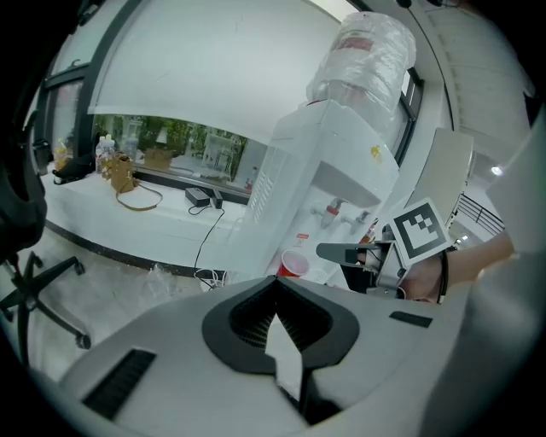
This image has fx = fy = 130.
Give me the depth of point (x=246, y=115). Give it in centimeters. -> 61.2
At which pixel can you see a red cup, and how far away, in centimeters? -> (x=294, y=264), 30.7 cm
